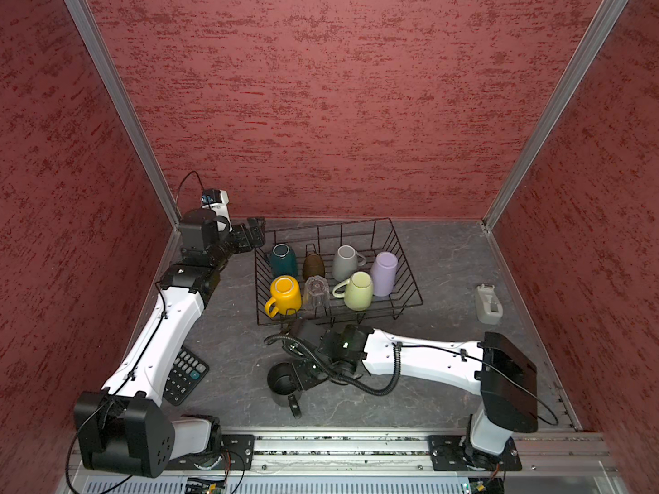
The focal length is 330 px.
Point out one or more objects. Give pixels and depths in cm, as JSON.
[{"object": "teal green cup", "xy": [282, 259], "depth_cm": 95.1}]
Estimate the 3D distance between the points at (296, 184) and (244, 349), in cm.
57.1
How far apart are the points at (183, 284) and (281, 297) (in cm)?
37.8
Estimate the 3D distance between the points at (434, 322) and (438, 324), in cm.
1.4
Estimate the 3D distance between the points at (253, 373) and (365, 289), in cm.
37.5
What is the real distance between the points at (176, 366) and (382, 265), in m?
0.61
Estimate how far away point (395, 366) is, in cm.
47.9
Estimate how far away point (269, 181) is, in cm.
113.7
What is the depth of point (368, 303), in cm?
96.4
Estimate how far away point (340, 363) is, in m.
0.56
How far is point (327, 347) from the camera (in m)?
0.60
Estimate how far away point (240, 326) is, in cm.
96.2
